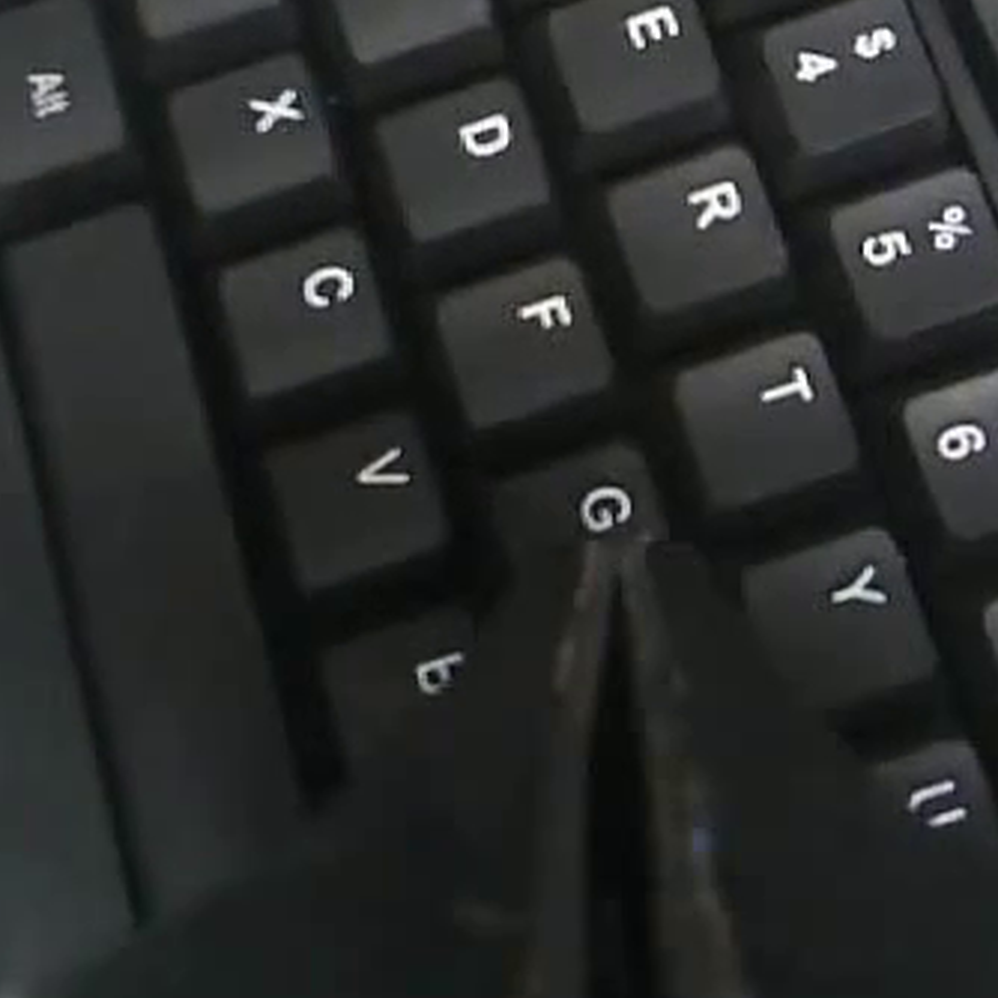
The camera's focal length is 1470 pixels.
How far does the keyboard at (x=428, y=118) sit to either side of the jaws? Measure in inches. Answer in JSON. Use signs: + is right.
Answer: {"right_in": -0.7}
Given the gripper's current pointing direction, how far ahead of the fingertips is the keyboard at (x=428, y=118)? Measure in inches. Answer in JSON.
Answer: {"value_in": 1.5}
